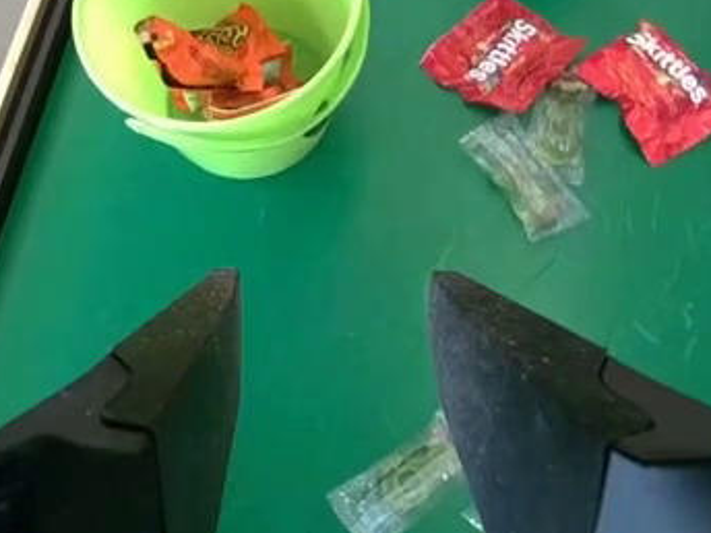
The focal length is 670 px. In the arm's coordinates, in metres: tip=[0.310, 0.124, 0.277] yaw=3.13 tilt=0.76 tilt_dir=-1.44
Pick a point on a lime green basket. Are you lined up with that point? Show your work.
Lime green basket: pixel (220, 21)
Going straight down, the gripper lands at: (366, 417)
Gap right in the picture ≈ -0.078 m
Gap up in the picture ≈ 0.233 m
Picture right, in the arm's axes = (cos(yaw), sin(yaw)) = (cos(3.13), sin(3.13)) = (-1.000, 0.012)
Picture up, in the arm's axes = (-sin(yaw), cos(yaw)) = (-0.012, -1.000)
Move = gap right × picture right + gap up × picture up = -0.078 × (-1.000, 0.012) + 0.233 × (-0.012, -1.000) = (0.075, -0.234) m
New position = tip + move = (0.310, 0.124) + (0.075, -0.234) = (0.385, -0.110) m
Distance to move = √(0.075² + (-0.234)²) = 0.246 m
Lined up (within 0.02 m)? 0.246 ≥ 0.02, so no
